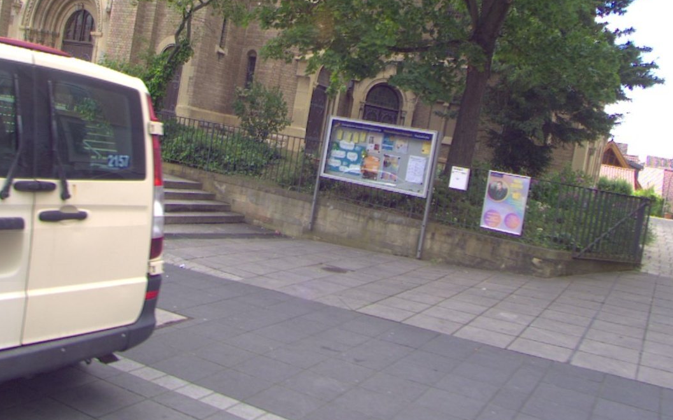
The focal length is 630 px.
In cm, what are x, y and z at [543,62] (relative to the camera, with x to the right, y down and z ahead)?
(406, -282, 1262)

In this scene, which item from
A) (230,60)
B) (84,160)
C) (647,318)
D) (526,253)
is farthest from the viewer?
(230,60)

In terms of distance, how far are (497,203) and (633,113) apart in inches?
517

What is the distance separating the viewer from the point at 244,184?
1217 centimetres

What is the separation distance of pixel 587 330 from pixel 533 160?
16442 mm

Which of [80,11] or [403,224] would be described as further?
[80,11]

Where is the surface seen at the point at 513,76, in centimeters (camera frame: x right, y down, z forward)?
(577, -423, 2092)

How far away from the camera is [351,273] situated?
8.64m

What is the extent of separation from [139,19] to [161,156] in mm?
17005

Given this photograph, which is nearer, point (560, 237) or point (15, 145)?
point (15, 145)

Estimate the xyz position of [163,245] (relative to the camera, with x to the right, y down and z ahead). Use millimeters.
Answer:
(-979, 194, 3497)

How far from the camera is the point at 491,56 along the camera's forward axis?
12.5m

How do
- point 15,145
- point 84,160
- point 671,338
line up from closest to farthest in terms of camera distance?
point 15,145
point 84,160
point 671,338

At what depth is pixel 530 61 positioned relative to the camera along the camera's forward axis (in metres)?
12.6

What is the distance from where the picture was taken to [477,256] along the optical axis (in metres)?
10.1

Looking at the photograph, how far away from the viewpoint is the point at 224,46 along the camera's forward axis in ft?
64.7

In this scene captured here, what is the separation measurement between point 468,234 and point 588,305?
2386mm

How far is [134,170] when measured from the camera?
3345 mm

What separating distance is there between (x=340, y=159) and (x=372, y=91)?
18.7m

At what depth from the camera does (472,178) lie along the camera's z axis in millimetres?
12299

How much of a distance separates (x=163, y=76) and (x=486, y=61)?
7.09 m

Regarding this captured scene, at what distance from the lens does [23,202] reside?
277cm

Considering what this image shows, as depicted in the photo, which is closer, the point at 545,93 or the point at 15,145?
the point at 15,145
